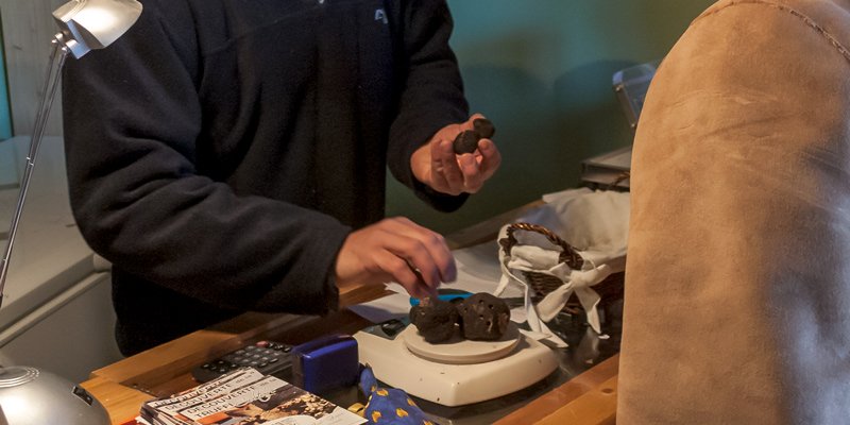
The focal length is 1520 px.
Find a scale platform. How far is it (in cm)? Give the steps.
Location: (454, 363)
Edges: (360, 357), (554, 370)
Span in the image = √((554 − 360)² + (370 − 357)²) = 194 px
Real span ≈ 19.6 cm
Depth = focal length × real span / span in the image = 1520 × 19.6 / 194 = 153.6 cm
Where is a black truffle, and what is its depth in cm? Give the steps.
Location: (483, 317)
Edges: (460, 316), (510, 318)
Span in the image = √((510 − 460)² + (318 − 316)²) = 50 px
Real span ≈ 5.1 cm
Depth = focal length × real span / span in the image = 1520 × 5.1 / 50 = 155.0 cm
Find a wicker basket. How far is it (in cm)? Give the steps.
Location: (571, 260)
Edges: (506, 236), (615, 301)
Span in the image = √((615 − 506)² + (301 − 236)²) = 127 px
Real span ≈ 14.5 cm
Depth = focal length × real span / span in the image = 1520 × 14.5 / 127 = 173.5 cm
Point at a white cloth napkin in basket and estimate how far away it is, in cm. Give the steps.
Location: (580, 233)
Edges: (526, 313), (614, 191)
Span in the image = √((614 − 526)² + (313 − 191)²) = 150 px
Real span ≈ 19.1 cm
Depth = focal length × real span / span in the image = 1520 × 19.1 / 150 = 193.5 cm
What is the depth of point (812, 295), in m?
1.218
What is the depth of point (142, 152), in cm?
155.6
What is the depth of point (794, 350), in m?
1.225
